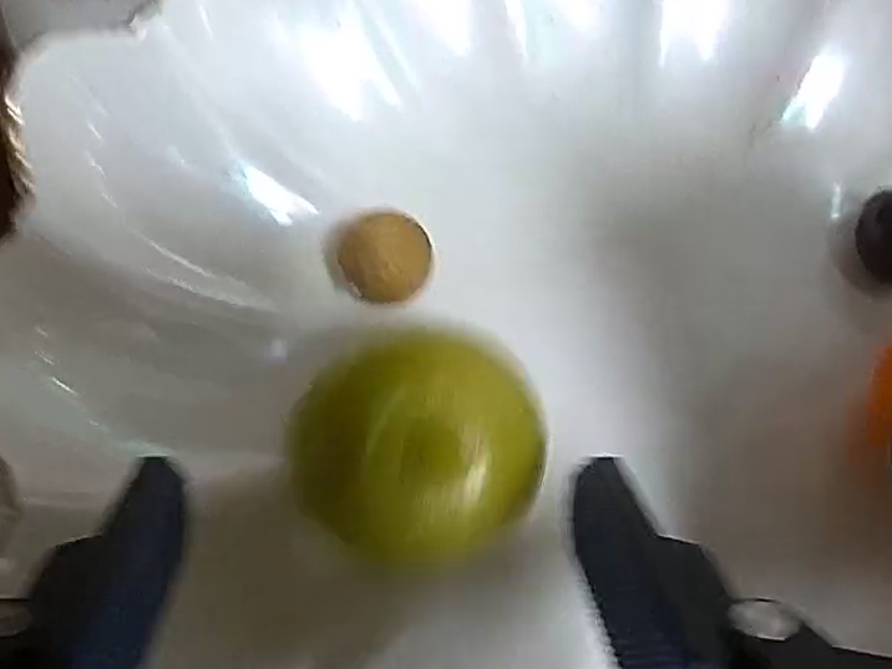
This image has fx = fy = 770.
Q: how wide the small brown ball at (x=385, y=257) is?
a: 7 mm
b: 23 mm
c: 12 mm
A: b
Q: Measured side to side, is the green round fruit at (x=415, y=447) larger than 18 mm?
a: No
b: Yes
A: b
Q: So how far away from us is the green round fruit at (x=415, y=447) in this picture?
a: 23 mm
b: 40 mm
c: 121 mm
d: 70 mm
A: c
